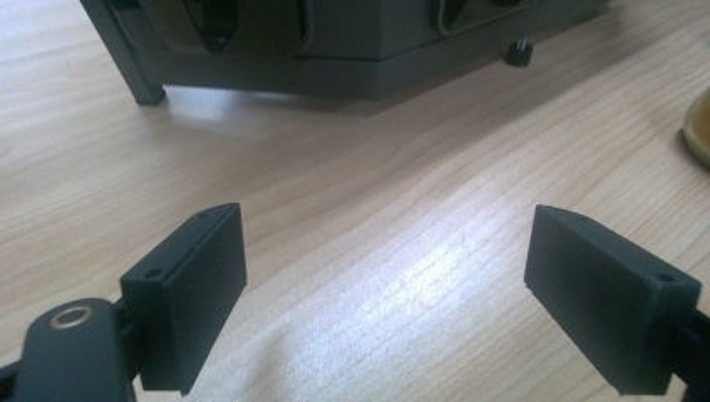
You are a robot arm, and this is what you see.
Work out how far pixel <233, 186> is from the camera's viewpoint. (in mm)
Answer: The camera is 178 millimetres from pixel <233, 186>.
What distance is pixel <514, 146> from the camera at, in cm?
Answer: The camera is 20.1 centimetres from pixel <514, 146>.
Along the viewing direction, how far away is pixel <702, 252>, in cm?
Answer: 15.3 centimetres.
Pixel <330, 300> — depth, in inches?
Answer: Maybe 5.4 inches.
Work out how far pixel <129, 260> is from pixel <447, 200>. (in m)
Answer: Roughly 0.141 metres in a straight line.
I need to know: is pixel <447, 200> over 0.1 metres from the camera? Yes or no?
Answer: yes
